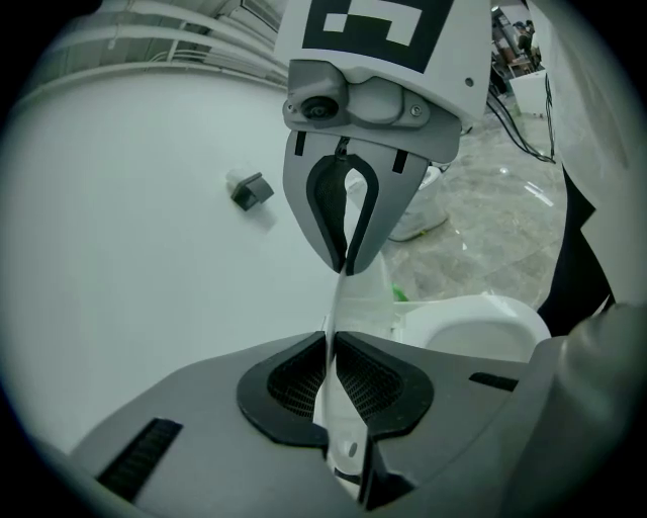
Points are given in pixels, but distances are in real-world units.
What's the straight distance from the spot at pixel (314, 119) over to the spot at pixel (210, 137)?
roughly 1.007 m
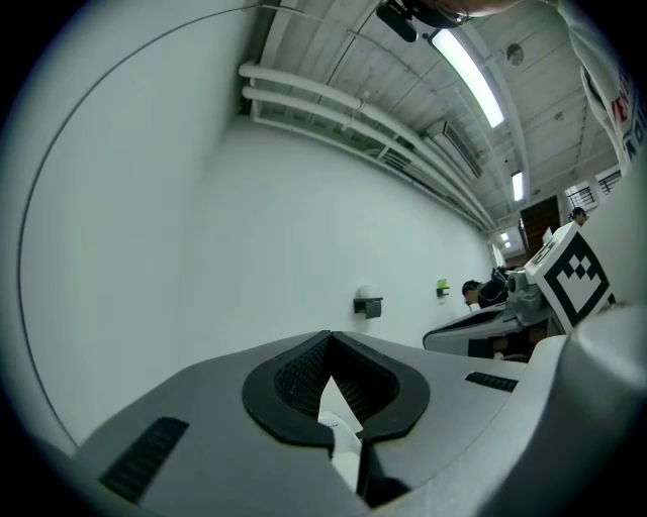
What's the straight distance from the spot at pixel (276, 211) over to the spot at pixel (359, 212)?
roughly 0.658 m
